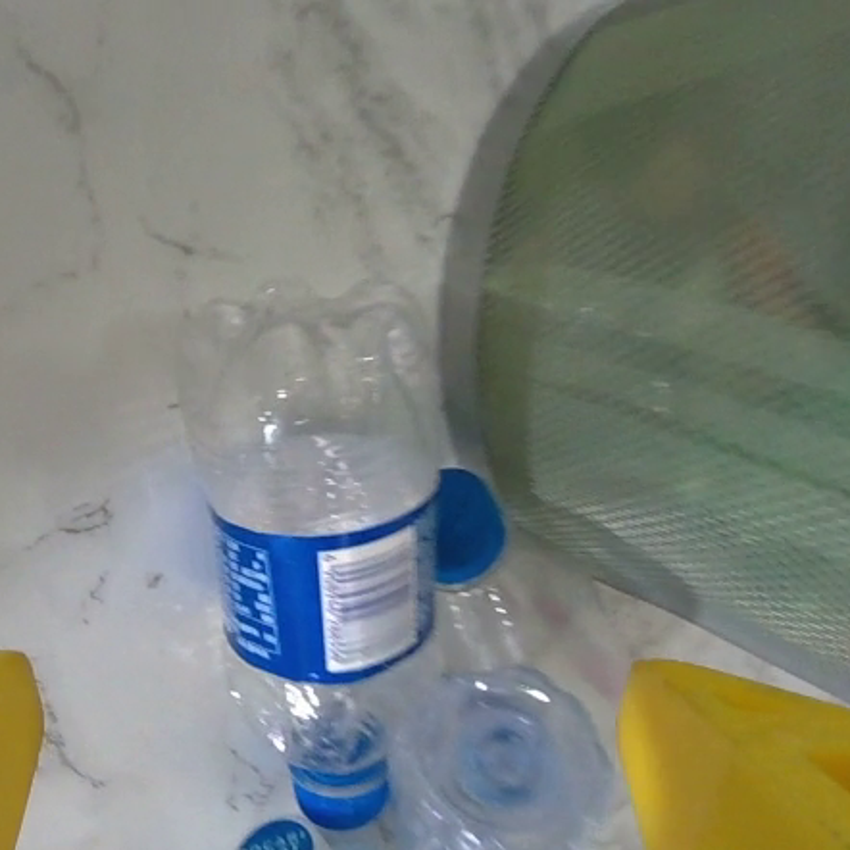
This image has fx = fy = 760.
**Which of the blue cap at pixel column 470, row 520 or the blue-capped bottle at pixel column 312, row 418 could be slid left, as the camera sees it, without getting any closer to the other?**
the blue-capped bottle

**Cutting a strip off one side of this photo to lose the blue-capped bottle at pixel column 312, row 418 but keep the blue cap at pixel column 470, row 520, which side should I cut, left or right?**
left

